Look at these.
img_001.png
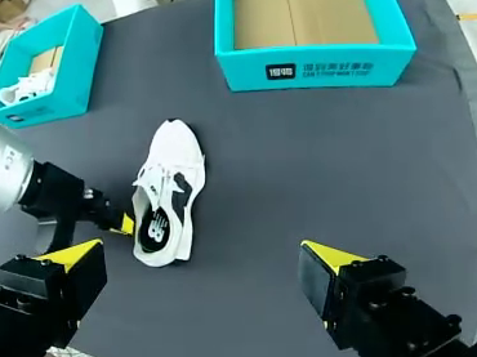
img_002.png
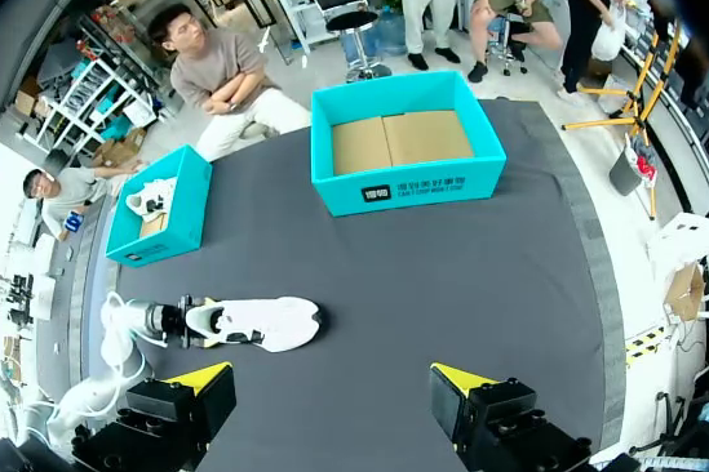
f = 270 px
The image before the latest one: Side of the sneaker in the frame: left.
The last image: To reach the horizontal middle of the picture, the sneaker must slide left.
